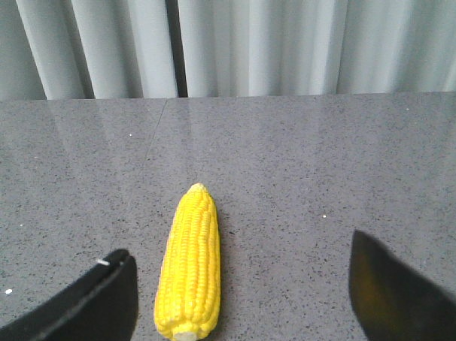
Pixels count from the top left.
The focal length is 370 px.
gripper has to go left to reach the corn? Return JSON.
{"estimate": true}
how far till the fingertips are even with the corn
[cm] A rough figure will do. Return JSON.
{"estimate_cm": 16}
